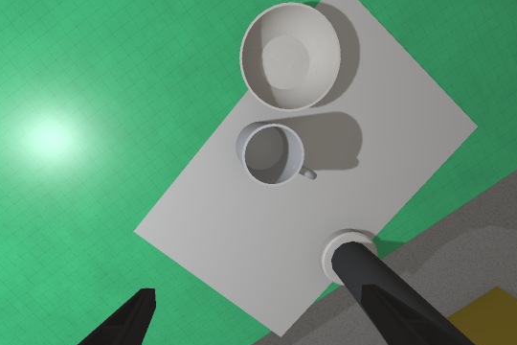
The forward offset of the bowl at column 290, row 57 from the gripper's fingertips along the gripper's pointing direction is 382 millimetres.
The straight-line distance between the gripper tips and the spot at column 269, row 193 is 390 millimetres.
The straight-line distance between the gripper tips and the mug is 384 millimetres.
